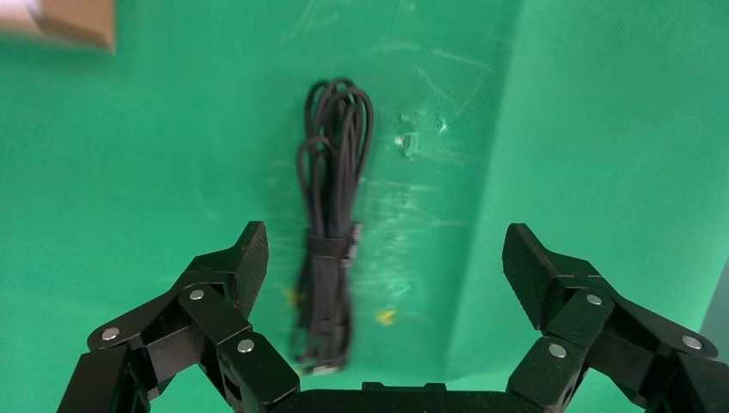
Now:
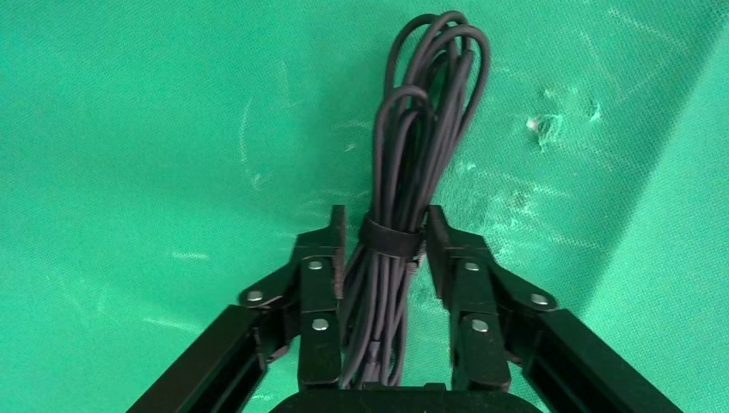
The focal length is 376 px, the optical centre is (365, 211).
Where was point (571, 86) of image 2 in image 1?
[420, 109]
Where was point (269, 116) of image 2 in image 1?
[209, 161]
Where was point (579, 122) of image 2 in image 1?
[432, 134]
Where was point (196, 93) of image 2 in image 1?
[154, 151]
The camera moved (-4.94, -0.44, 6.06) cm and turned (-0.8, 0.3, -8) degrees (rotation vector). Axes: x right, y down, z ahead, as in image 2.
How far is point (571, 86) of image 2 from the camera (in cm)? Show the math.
Same point in image 1: (420, 109)
Lens distortion: small
Corrected for the turn = (420, 109) rotated by (0.8, -0.3, 8) degrees = (432, 112)
Parallax in x = 432 - 571 = -139 px
Pixels from centre = 432 - 365 = 67 px
Depth = (focal length * move right - pixels from centre * move ahead) / parallax = (376 * (-4.94) - 67 * 6.06) / (-139) = (-1857.44 - 406.02) / (-139) = -2263.46 / (-139) = 16.3 cm
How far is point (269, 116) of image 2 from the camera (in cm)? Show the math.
Same point in image 1: (209, 161)
Lens distortion: small
Corrected for the turn = (209, 161) rotated by (0.8, -0.3, 8) degrees = (215, 134)
Parallax in x = 215 - 269 = -54 px
Pixels from centre = 215 - 365 = -150 px
Depth = (focal length * move right - pixels from centre * move ahead) / parallax = (376 * (-4.94) - (-150) * 6.06) / (-54) = (-1857.44 - (-909)) / (-54) = -948.44 / (-54) = 17.6 cm
